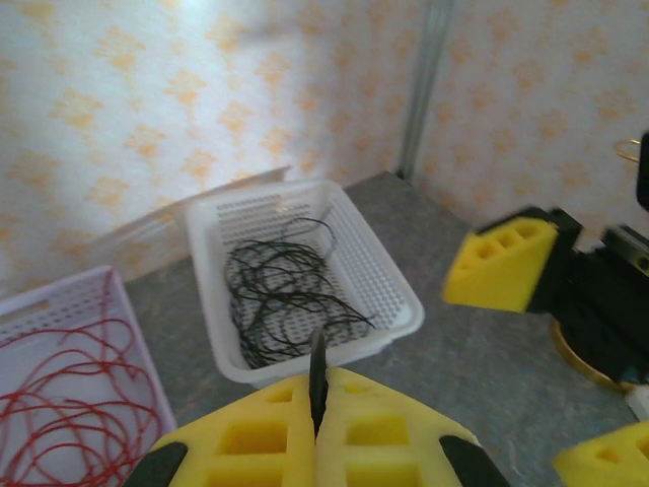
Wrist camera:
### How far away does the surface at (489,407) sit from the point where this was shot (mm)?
530 mm

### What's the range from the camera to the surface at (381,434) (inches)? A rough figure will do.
3 in

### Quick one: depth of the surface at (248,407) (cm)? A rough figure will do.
7 cm

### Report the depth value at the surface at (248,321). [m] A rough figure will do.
0.60 m

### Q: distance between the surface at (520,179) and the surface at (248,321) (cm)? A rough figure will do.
56 cm

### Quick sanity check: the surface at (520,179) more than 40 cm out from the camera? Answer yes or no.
yes

